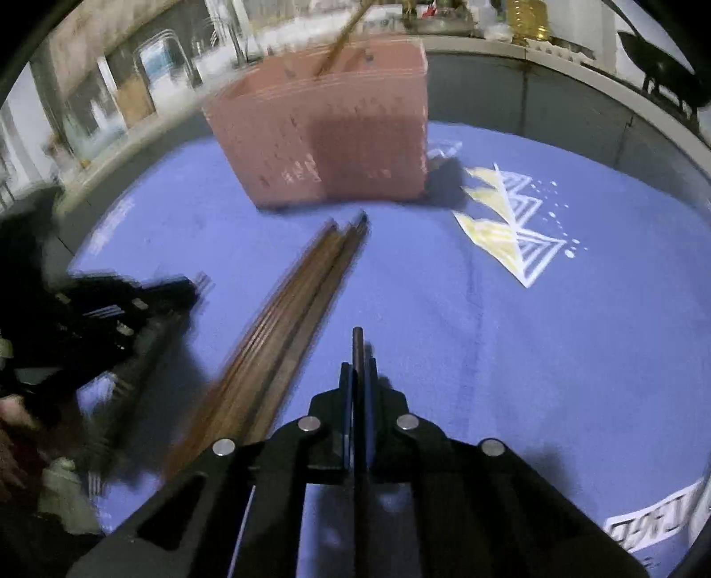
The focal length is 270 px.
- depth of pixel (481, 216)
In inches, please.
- Its depth is about 7.2 inches.
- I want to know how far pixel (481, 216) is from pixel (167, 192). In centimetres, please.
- It's about 43.0 centimetres.
